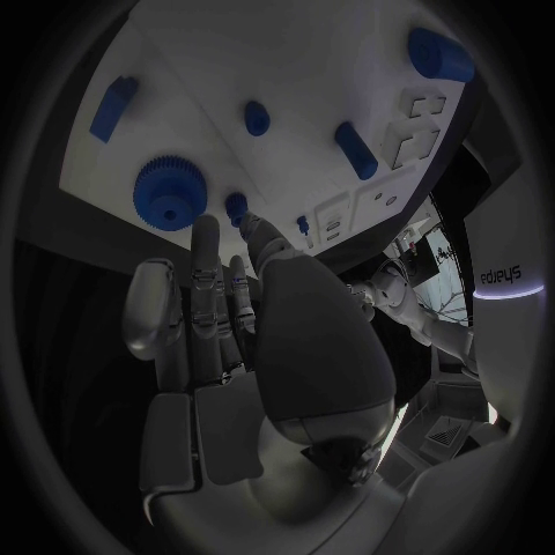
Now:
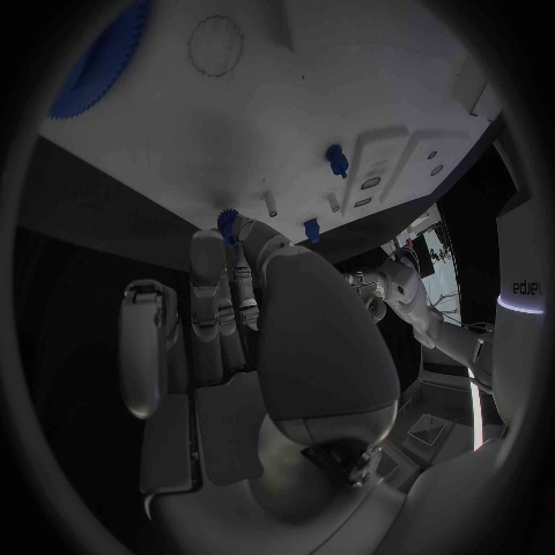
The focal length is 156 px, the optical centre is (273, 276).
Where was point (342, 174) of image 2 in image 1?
[305, 233]
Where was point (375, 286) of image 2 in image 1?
[363, 294]
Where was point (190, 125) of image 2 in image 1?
[224, 227]
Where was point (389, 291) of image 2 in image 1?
[376, 297]
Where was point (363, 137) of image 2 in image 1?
[317, 207]
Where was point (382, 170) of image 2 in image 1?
[338, 218]
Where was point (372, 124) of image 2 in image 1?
[321, 199]
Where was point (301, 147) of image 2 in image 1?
[280, 223]
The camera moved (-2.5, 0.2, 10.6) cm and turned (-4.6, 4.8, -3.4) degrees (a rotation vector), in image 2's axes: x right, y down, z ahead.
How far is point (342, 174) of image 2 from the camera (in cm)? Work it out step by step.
In image 1: (305, 233)
Lens distortion: too large to triangulate
Estimated depth ≈ 10.8 cm
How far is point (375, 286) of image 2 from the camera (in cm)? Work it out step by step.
In image 1: (363, 294)
Lens distortion: too large to triangulate
Estimated depth ≈ 32.3 cm
